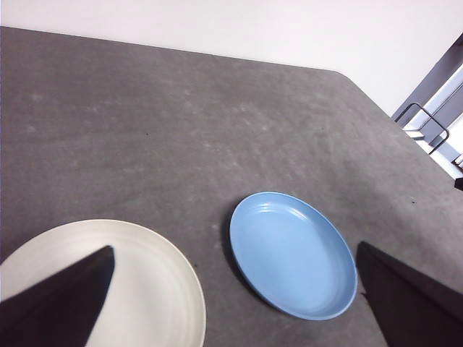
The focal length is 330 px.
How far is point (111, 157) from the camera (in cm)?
47.3
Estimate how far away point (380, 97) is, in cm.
145.9
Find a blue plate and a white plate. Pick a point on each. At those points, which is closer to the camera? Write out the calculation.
Blue plate: at (293, 256), depth ≈ 47.2 cm
White plate: at (155, 307), depth ≈ 35.3 cm
Depths: 35.3 < 47.2
Closer: white plate
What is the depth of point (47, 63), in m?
0.560
